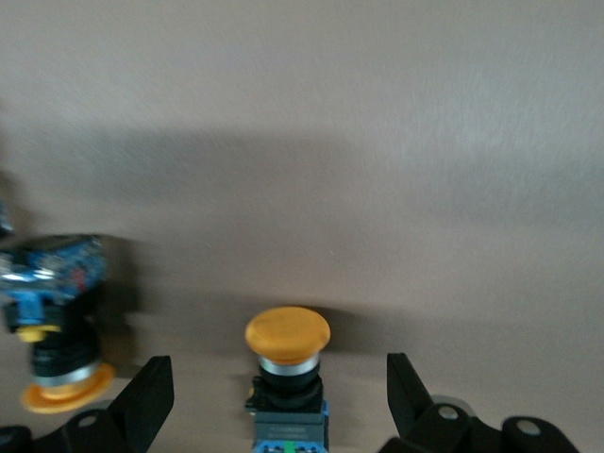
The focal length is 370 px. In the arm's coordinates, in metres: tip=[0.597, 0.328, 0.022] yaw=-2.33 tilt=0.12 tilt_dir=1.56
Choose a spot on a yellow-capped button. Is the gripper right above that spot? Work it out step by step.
Yellow-capped button: pixel (286, 335)
Where the gripper would land: (280, 360)
Error right in the image ≈ 0.003 m
Error up in the image ≈ 0.013 m
Image right, in the arm's axes = (cos(yaw), sin(yaw)) = (cos(-2.33), sin(-2.33)) = (-0.688, -0.725)
Image up, in the arm's axes = (-sin(yaw), cos(yaw)) = (0.725, -0.688)
Move = error right · image right + error up · image up = 0.003 · (-0.688, -0.725) + 0.013 · (0.725, -0.688) = (0.007, -0.011) m
Goal = tip + move = (0.597, 0.328) + (0.007, -0.011) = (0.604, 0.317) m
Distance to move = √(0.007² + (-0.011)²) = 0.013 m
Lined up (within 0.02 m)? 0.013 < 0.02, so yes
